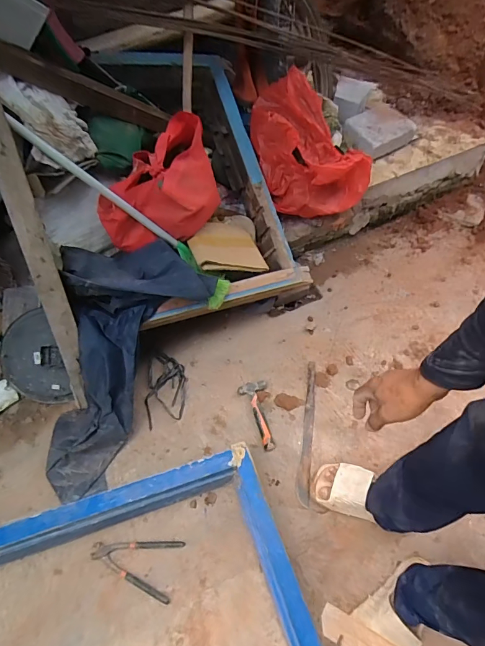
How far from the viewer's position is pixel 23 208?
2.838 ft

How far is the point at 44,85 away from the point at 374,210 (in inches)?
48.57

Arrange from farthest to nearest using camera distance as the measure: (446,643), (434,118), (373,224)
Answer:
(434,118), (373,224), (446,643)

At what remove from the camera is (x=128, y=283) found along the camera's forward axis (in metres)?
1.005

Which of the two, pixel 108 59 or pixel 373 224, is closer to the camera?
pixel 108 59

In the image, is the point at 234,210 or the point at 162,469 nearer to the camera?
the point at 162,469

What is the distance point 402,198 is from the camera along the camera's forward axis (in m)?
1.655

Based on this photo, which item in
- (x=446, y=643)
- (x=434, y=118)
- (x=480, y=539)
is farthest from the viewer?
(x=434, y=118)

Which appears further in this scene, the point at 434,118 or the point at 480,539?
the point at 434,118

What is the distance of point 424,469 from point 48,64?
120.9 cm

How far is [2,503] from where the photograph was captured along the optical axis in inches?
39.74

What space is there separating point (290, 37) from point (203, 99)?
0.373 meters

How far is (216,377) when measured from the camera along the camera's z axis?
123.5cm

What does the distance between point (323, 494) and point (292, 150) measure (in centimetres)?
106.5

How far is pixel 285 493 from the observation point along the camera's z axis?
105.4 centimetres

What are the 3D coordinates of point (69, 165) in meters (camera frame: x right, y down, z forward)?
(-0.417, -0.380, 0.931)

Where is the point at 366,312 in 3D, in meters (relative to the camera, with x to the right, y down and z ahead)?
(0.456, -0.038, 1.421)

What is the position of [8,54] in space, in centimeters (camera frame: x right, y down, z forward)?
(-54.0, -62.0, 89.1)

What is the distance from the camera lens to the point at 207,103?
4.659 feet

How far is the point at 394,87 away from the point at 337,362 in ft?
4.929

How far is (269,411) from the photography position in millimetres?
1167

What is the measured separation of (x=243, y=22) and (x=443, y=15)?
1571 mm

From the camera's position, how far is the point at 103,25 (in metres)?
1.128
